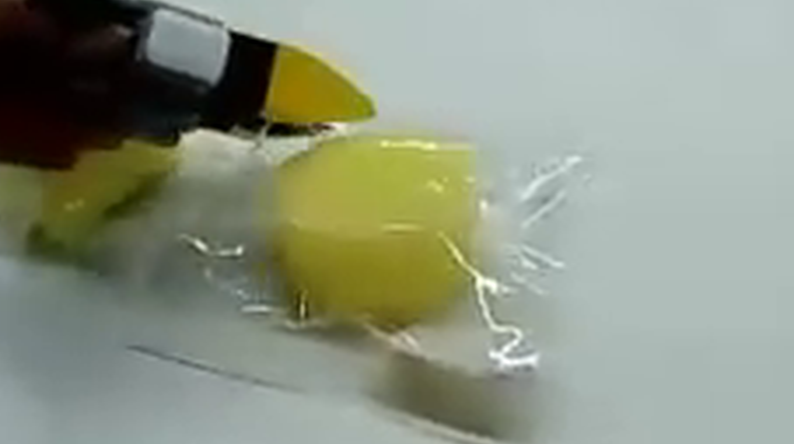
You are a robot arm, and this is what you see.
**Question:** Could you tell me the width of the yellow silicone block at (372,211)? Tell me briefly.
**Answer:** To fit around the yellow silicone block at (372,211), the fingers should spread 6.7 centimeters.

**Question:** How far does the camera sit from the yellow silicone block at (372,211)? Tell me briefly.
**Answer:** Looking through the camera, the yellow silicone block at (372,211) is about 24.7 centimeters away.

